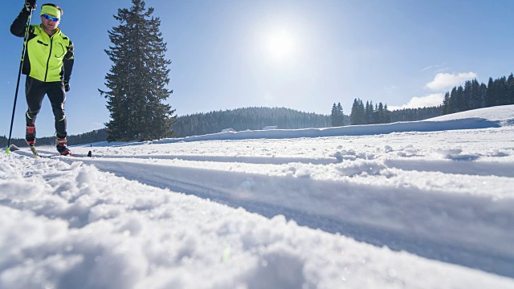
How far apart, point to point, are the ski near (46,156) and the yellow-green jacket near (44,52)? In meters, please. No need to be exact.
About 1.2 m, straight-line.
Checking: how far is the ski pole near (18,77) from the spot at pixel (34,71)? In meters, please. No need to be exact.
Approximately 0.3 m.
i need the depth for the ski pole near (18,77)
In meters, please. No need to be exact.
Around 3.2 m.
